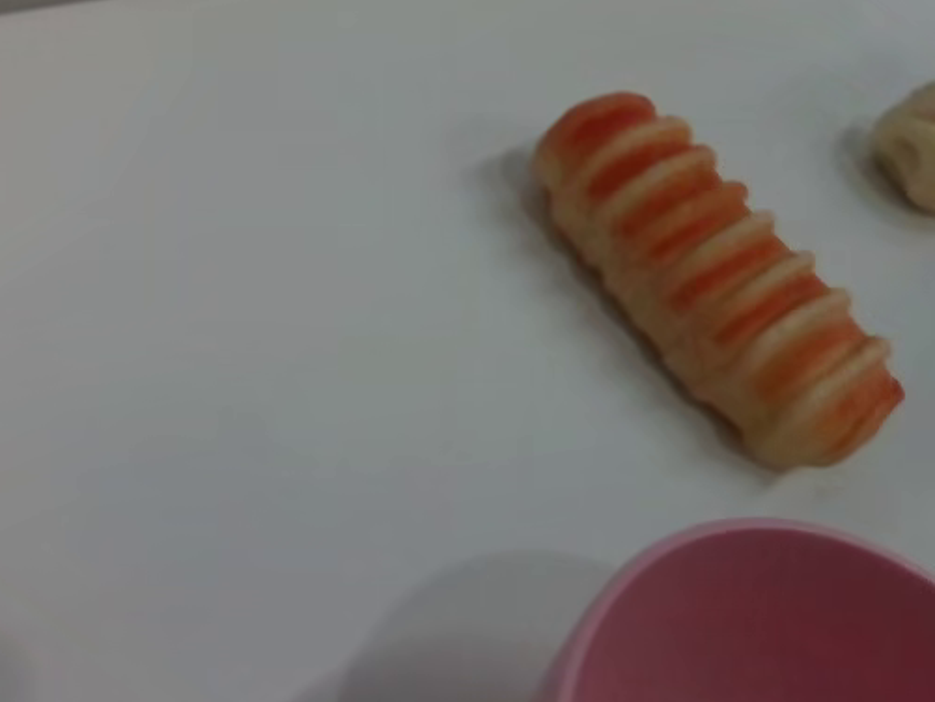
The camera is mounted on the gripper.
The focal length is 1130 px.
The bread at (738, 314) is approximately 0.055 m in width.
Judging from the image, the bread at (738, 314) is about 0.144 m long.
